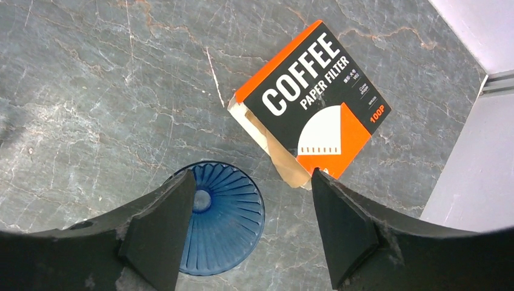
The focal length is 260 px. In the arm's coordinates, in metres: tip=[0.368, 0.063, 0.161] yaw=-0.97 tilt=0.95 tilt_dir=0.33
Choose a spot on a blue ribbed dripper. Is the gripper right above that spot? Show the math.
Blue ribbed dripper: pixel (221, 219)
Going straight down, the gripper lands at: (222, 167)
Offset right in the picture ≈ 0.011 m
Offset up in the picture ≈ -0.057 m
Picture right, in the arm's axes = (cos(yaw), sin(yaw)) = (cos(-0.97), sin(-0.97)) = (0.565, -0.825)
Picture up, in the arm's axes = (-sin(yaw), cos(yaw)) = (0.825, 0.565)
Move = offset right * picture right + offset up * picture up = 0.011 * (0.565, -0.825) + (-0.057) * (0.825, 0.565) = (-0.041, -0.041) m
Goal = tip + move = (0.368, 0.063) + (-0.041, -0.041) = (0.327, 0.022) m
Length of the move = sqrt((-0.041)^2 + (-0.041)^2) = 0.058 m
Lined up (within 0.02 m)? 0.058 >= 0.02, so no
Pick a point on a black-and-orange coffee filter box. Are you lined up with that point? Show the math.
Black-and-orange coffee filter box: pixel (311, 103)
Going straight down, the gripper lands at: (222, 167)
Offset right in the picture ≈ 0.097 m
Offset up in the picture ≈ 0.062 m
Picture right, in the arm's axes = (cos(yaw), sin(yaw)) = (cos(-0.97), sin(-0.97)) = (0.565, -0.825)
Picture up, in the arm's axes = (-sin(yaw), cos(yaw)) = (0.825, 0.565)
Move = offset right * picture right + offset up * picture up = 0.097 * (0.565, -0.825) + 0.062 * (0.825, 0.565) = (0.106, -0.045) m
Goal = tip + move = (0.368, 0.063) + (0.106, -0.045) = (0.474, 0.018) m
Length of the move = sqrt(0.106^2 + (-0.045)^2) = 0.115 m
Lined up (within 0.02 m)? 0.115 >= 0.02, so no
